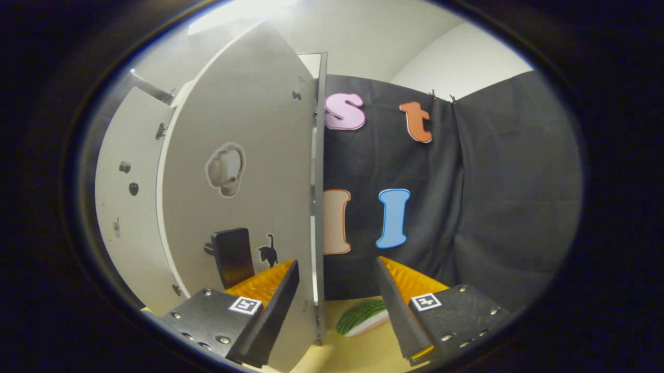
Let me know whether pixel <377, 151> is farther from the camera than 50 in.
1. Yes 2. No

2

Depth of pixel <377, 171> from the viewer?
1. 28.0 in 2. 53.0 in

1

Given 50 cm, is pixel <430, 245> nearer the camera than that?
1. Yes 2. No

2

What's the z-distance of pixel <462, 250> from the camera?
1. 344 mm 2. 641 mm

2

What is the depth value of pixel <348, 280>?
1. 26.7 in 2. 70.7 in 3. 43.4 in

1

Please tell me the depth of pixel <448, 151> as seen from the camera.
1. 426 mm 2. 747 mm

2

